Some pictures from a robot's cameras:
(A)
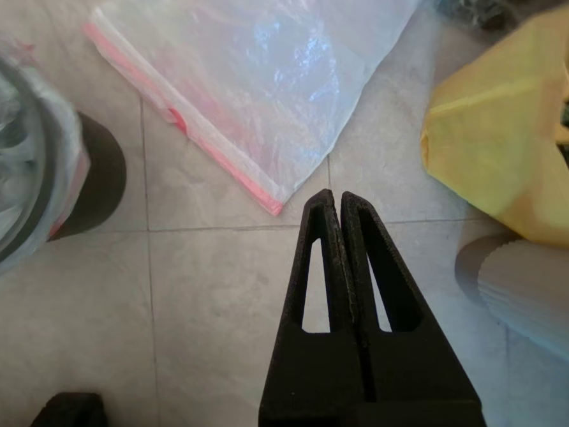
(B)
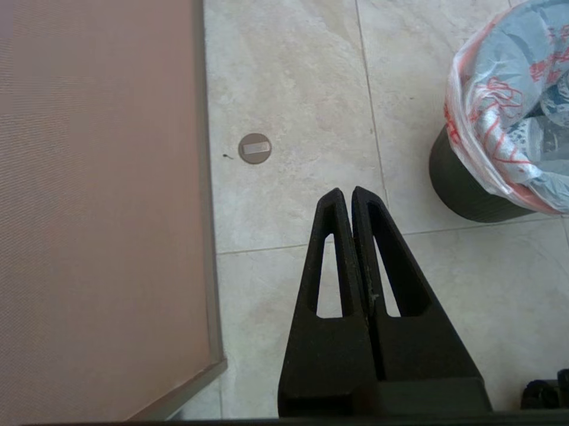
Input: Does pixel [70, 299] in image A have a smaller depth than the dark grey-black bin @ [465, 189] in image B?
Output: No
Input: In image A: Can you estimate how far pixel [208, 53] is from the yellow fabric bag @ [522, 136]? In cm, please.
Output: Roughly 46.3 cm
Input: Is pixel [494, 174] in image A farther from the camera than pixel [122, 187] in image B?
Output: Yes
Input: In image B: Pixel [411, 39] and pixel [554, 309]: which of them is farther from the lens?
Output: Pixel [411, 39]
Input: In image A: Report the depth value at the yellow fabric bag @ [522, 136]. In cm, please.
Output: Roughly 47.4 cm
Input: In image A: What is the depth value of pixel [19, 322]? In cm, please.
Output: Roughly 69.2 cm
